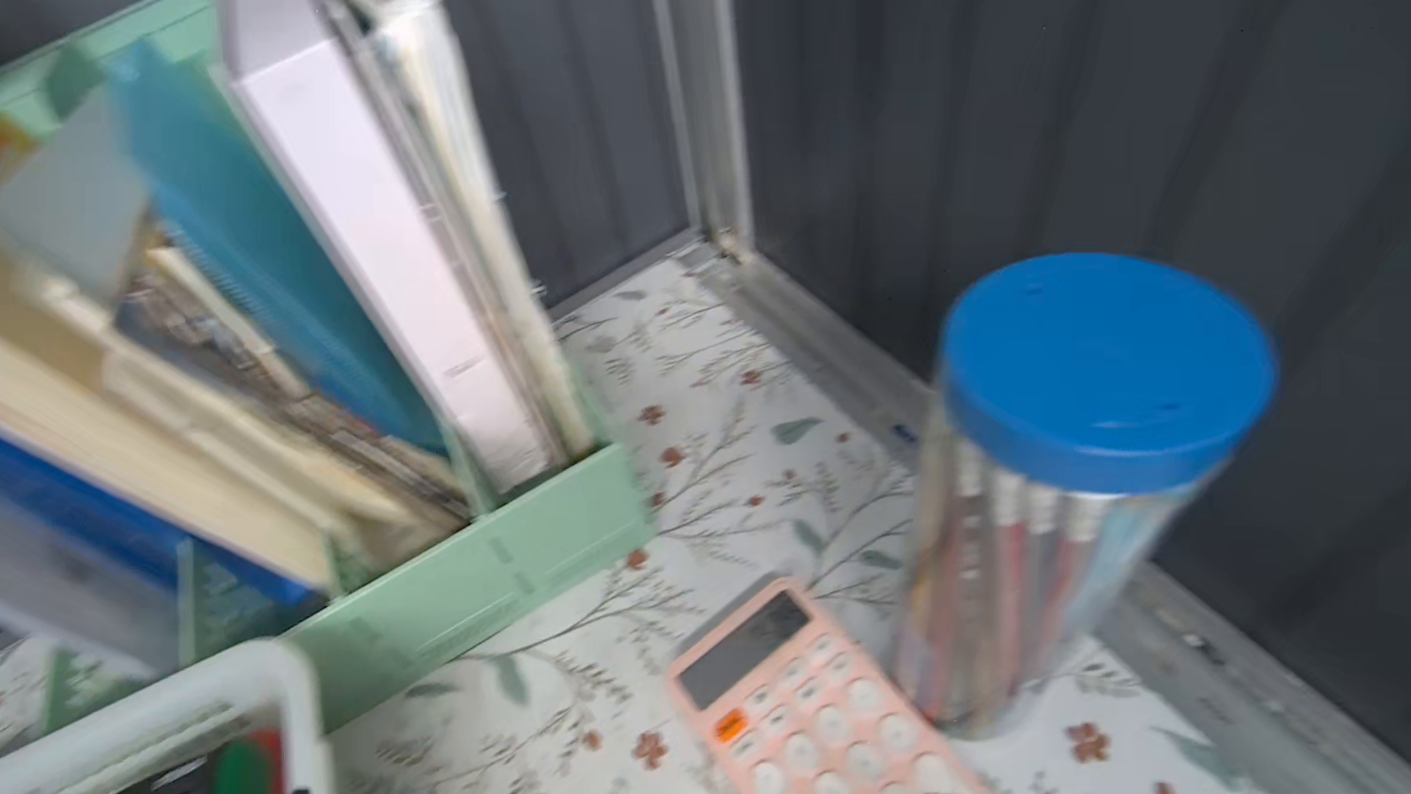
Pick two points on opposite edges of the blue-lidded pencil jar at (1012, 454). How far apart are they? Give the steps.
True span ≈ 7.1 cm
Opposite edges: (938, 394), (1142, 560)
Span in the image = √((1142 − 938)² + (560 − 394)²) = 263 px
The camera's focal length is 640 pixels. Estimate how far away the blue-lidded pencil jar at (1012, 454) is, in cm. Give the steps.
Distance = focal length × true span ÷ span in the image = 640 × 7.1 ÷ 263 = 17.3 cm
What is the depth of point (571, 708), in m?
0.363
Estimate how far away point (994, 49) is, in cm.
28.3
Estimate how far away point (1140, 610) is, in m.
0.332
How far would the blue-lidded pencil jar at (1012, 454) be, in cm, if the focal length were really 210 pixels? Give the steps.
Distance = focal length × true span ÷ span in the image = 210 × 7.1 ÷ 263 = 5.7 cm
